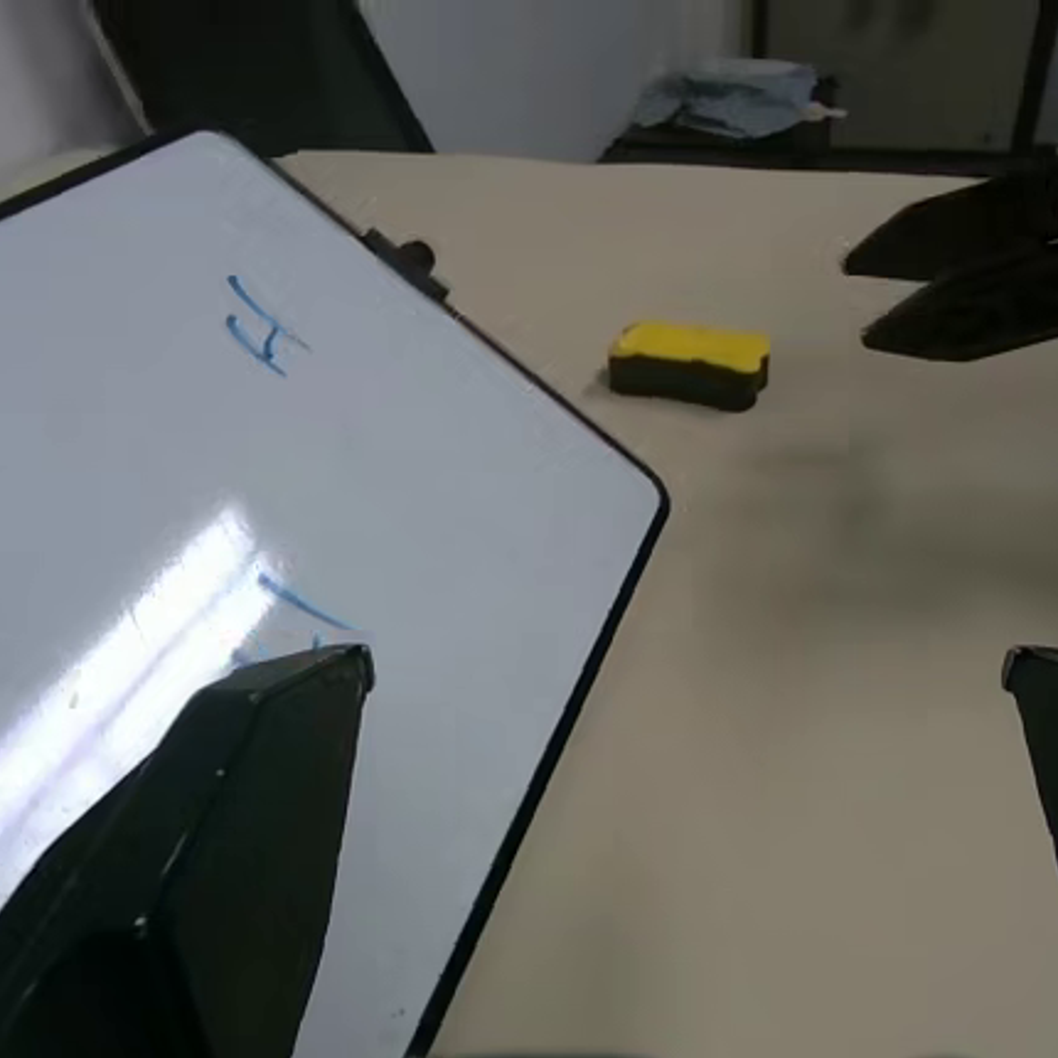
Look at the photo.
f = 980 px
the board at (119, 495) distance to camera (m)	0.223
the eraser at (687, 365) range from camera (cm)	42.6
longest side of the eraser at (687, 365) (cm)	7.1
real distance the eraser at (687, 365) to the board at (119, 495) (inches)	10.3
